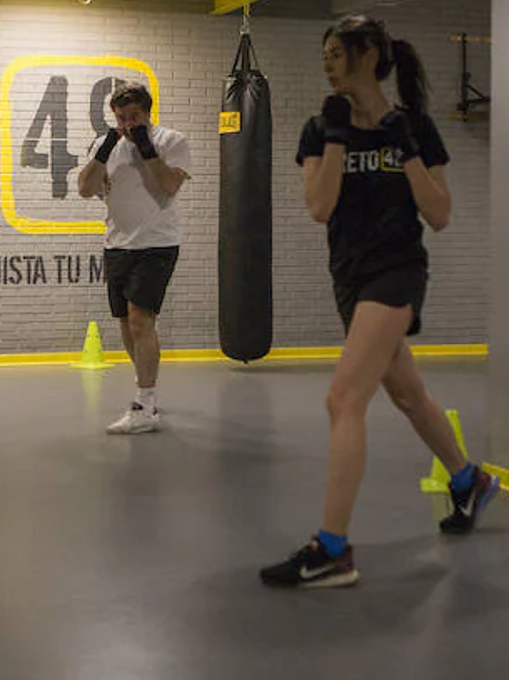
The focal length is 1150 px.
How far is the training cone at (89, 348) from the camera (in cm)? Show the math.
Endpoints: (95, 321), (80, 368)
Physical size ≈ 39.0 cm
Size in pixels = √((95 − 80)² + (368 − 321)²) = 49 px
Depth = focal length × physical size / size in pixels = 1150 × 39.0 / 49 = 915.3 cm
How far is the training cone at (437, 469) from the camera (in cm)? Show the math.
Endpoints: (457, 411), (428, 494)
Physical size ≈ 36.9 cm
Size in pixels = √((457 − 428)² + (494 − 411)²) = 88 px
Depth = focal length × physical size / size in pixels = 1150 × 36.9 / 88 = 482.2 cm
